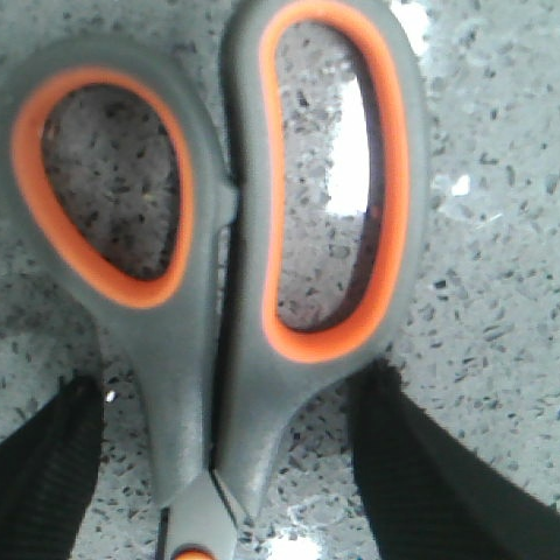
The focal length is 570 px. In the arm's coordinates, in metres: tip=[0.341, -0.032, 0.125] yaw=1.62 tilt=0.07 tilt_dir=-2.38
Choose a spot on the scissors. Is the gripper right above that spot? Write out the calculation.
Scissors: pixel (239, 372)
Spot straight below the gripper: (230, 420)
Offset right in the picture ≈ 0.002 m
Offset up in the picture ≈ 0.012 m
Picture right, in the arm's axes = (cos(yaw), sin(yaw)) = (cos(1.62), sin(1.62)) = (-0.049, 0.999)
Picture up, in the arm's axes = (-sin(yaw), cos(yaw)) = (-0.999, -0.049)
Move = offset right * picture right + offset up * picture up = 0.002 * (-0.049, 0.999) + 0.012 * (-0.999, -0.049) = (-0.012, 0.001) m
Goal = tip + move = (0.341, -0.032) + (-0.012, 0.001) = (0.329, -0.031) m
Length of the move = sqrt((-0.012)^2 + 0.001^2) = 0.012 m
Lined up (within 0.02 m)? 0.012 < 0.02, so yes
